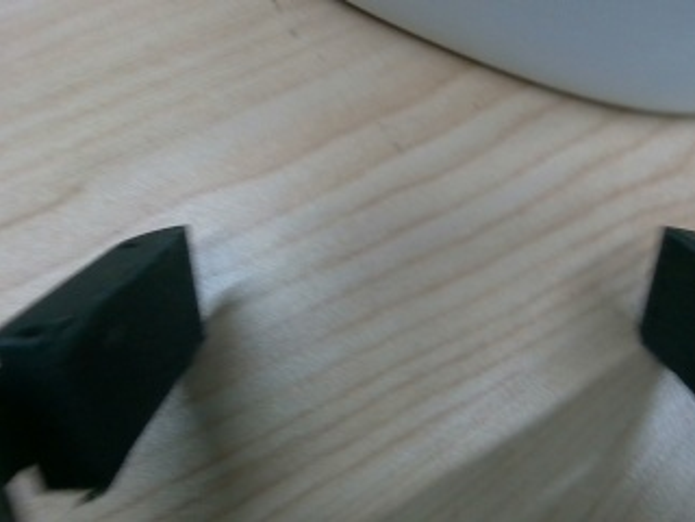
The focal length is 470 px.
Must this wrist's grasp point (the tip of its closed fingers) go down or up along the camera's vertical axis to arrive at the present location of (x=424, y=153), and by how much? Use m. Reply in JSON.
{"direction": "up", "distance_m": 0.028}

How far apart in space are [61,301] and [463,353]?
6.8cm

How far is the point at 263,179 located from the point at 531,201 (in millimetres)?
62

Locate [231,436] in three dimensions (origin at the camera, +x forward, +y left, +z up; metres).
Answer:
(0.090, 0.021, -0.033)

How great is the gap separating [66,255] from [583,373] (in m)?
0.111

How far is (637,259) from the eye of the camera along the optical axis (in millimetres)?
98

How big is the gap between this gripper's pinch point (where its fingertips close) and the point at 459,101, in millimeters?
45

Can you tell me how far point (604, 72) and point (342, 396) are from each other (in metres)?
0.095

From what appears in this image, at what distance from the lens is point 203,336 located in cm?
9.3

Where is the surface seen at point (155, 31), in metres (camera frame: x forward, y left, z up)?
(0.135, 0.053, 0.063)

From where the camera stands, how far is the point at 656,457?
8.2 centimetres

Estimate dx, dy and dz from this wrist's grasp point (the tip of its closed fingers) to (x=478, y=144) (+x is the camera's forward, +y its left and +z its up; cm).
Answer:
(0.3, -1.2, 3.0)

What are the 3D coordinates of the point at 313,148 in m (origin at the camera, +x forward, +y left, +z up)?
(0.115, 0.008, 0.027)

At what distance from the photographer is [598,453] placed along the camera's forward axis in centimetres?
8.4

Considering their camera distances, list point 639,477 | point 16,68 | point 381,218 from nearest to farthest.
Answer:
point 639,477
point 381,218
point 16,68

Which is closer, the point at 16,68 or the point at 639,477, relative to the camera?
the point at 639,477

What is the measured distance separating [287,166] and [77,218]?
48 mm

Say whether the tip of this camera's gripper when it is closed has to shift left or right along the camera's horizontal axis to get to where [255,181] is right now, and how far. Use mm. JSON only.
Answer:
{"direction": "left", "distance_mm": 41}

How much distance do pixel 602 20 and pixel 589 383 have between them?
0.250ft

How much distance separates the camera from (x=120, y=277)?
0.070 metres

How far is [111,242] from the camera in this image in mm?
108

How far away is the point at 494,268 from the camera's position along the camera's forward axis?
0.327ft

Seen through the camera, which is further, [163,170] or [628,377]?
[163,170]

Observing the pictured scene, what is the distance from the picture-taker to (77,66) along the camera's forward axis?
0.131 m

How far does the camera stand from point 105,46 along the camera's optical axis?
13.3 centimetres

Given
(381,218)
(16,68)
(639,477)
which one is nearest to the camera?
(639,477)
